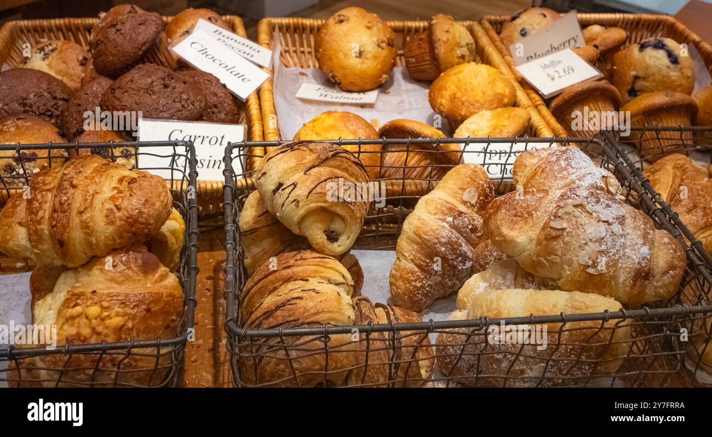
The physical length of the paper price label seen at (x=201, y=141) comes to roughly 9.7 centimetres.
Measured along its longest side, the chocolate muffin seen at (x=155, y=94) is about 9.8 centimetres.
